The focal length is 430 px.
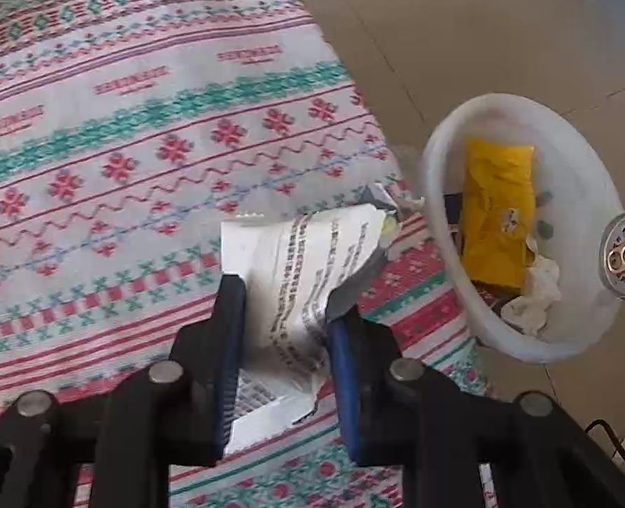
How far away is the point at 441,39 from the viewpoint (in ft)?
2.388

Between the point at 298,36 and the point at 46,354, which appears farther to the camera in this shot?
the point at 298,36

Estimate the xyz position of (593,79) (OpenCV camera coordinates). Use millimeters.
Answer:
(708, -393, 843)

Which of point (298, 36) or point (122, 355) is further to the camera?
point (298, 36)

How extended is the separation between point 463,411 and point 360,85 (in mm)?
642

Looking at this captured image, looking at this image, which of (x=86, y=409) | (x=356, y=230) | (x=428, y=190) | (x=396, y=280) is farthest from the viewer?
(x=428, y=190)

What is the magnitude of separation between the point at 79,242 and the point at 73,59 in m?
0.108

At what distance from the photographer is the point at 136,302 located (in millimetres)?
176

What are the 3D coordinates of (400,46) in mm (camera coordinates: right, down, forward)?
(162, -361, 693)

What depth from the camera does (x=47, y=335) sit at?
0.162 m

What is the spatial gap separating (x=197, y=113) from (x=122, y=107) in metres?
0.040

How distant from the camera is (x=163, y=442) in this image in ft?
0.218

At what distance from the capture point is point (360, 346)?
0.304ft

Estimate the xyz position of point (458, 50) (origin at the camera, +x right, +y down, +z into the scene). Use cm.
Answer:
(28.8, -37.7, 73.0)

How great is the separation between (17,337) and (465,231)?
0.315 m

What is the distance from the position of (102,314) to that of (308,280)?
111 millimetres

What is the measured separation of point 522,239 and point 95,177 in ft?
1.020

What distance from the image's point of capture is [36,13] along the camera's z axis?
0.644 feet

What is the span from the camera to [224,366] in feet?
0.268

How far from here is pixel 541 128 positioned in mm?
299

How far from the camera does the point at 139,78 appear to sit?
20.3 centimetres

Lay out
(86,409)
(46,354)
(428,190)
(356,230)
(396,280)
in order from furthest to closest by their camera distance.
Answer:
(428,190) > (396,280) > (46,354) > (356,230) > (86,409)

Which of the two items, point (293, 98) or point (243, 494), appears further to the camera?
point (293, 98)
